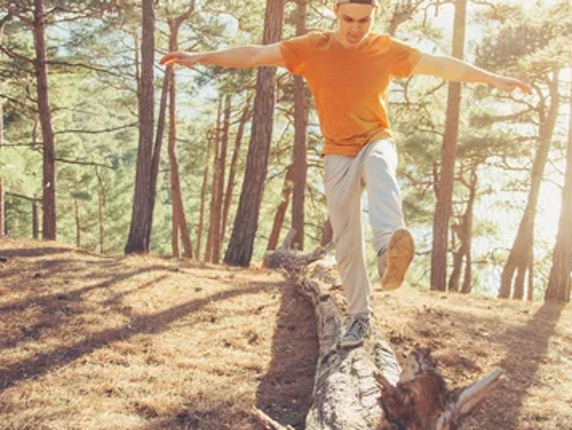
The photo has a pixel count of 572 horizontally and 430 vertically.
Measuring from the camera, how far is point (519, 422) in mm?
3867

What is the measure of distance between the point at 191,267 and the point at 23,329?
152 inches

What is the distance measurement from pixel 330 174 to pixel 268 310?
3018 millimetres

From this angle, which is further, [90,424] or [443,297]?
[443,297]

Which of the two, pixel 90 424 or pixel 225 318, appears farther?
pixel 225 318

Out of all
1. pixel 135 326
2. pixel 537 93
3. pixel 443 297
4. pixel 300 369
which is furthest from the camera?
pixel 537 93

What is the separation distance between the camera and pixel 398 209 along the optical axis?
11.3 feet

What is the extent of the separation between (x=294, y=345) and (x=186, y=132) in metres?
29.9

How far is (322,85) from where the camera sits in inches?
149

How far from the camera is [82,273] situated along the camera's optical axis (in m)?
7.44

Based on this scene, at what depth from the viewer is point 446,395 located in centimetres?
245

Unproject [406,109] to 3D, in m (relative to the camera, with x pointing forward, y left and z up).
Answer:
(14.60, -3.40, 2.96)

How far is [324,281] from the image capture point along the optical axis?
6553 millimetres

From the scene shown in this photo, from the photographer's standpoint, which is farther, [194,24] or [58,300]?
[194,24]

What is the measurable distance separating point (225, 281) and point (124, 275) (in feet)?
4.45

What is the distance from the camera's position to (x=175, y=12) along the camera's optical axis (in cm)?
1613

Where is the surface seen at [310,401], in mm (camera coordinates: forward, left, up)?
(4116, -194, -1390)

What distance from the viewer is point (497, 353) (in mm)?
5326

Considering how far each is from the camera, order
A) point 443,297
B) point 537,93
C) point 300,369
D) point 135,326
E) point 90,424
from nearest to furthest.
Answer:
1. point 90,424
2. point 300,369
3. point 135,326
4. point 443,297
5. point 537,93

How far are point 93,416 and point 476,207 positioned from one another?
22.8 meters

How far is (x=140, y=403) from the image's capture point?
3.96 meters

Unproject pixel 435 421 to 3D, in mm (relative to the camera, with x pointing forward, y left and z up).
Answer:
(2432, -679, -927)

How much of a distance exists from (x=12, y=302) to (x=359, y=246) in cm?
396
